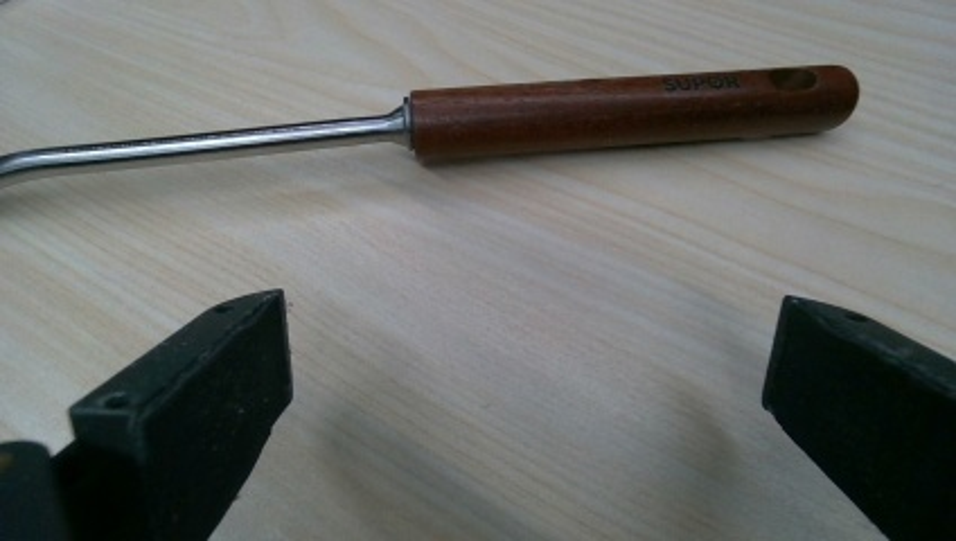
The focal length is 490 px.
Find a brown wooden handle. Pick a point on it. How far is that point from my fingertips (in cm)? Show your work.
Where the fingertips would meet: pixel (516, 298), depth ≈ 11.2 cm
Brown wooden handle: pixel (591, 113), depth ≈ 12.7 cm
Forward = object depth - fingertip depth = 12.7 - 11.2 = 1.5 cm
Right of the fingertips ≈ 2.1 cm
Down from the fingertips ≈ -4.7 cm
Distance = sqrt(forward^2 + right^2 + down^2) = sqrt(1.5^2 + 2.1^2 + (-4.7)^2) = 5.4 cm
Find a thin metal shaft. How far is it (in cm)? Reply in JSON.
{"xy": [125, 154], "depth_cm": 12.4}
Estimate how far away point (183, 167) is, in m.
0.137
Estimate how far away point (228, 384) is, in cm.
6.5
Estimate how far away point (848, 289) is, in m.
0.120
